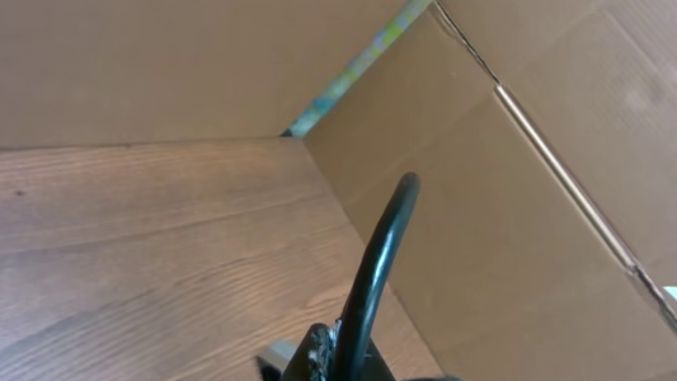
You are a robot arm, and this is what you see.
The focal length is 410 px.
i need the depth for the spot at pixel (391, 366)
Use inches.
It's 32 in away.

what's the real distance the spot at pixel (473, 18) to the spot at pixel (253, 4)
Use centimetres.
It's about 42 cm.

